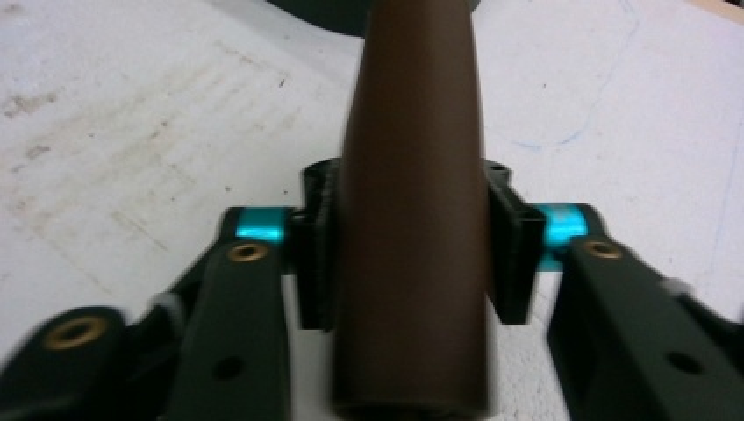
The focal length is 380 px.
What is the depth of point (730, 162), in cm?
19.0
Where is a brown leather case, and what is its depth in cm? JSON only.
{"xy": [411, 258], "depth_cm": 7.5}
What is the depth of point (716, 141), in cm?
19.7
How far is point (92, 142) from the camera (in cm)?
16.4
